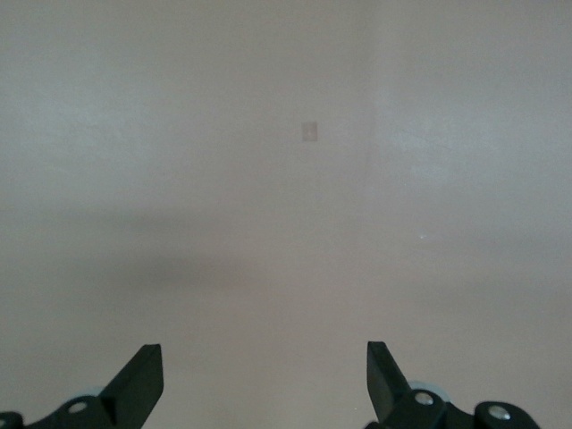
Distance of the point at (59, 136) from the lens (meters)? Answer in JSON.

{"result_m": 0.530}

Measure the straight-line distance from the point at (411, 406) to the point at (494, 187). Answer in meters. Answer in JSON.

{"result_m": 0.535}

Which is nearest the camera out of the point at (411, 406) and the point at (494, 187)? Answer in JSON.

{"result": "point at (411, 406)"}

